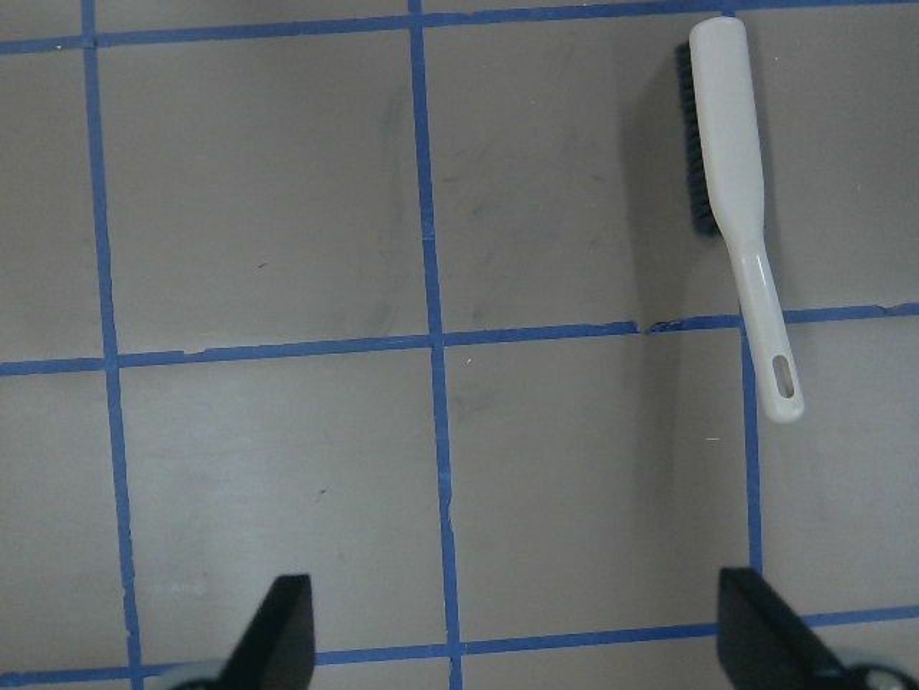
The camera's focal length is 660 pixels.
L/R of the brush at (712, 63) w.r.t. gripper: Right
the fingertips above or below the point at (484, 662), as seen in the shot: Above
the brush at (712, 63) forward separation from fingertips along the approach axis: 31 cm
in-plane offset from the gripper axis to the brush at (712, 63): Right by 16 cm, up by 22 cm
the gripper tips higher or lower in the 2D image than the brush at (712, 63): Lower
